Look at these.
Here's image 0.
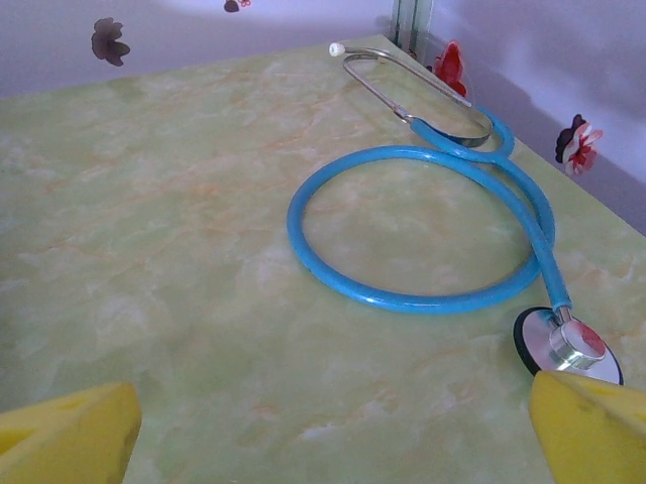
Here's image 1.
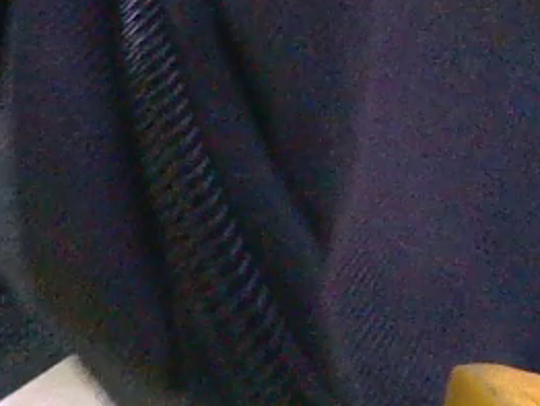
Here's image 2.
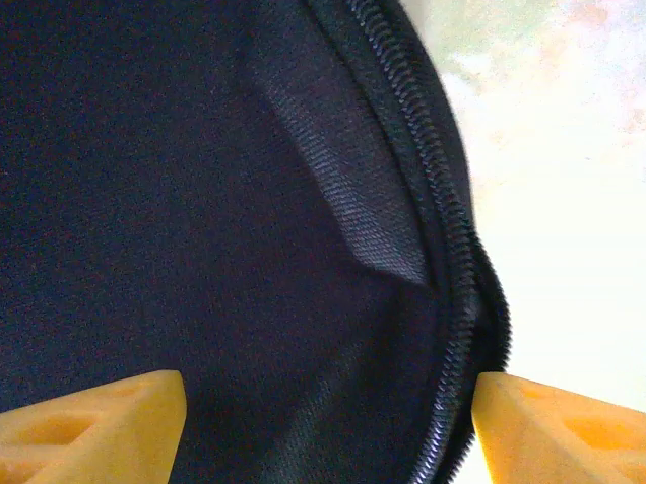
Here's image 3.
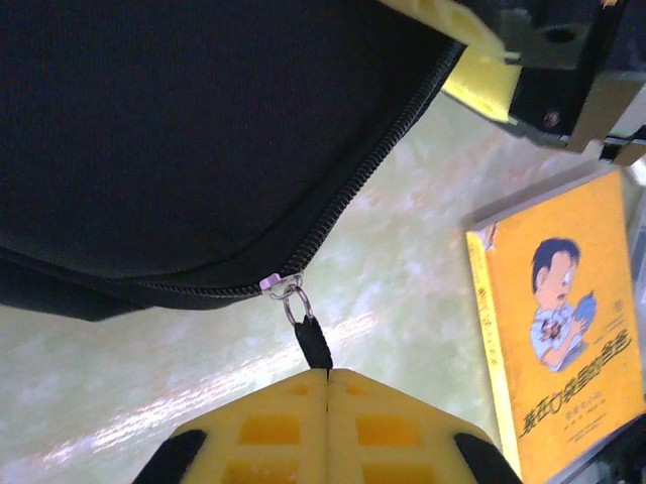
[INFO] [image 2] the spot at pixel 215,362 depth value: 136 mm
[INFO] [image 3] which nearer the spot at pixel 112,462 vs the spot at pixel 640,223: the spot at pixel 112,462
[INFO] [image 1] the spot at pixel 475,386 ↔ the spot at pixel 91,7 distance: 58 mm
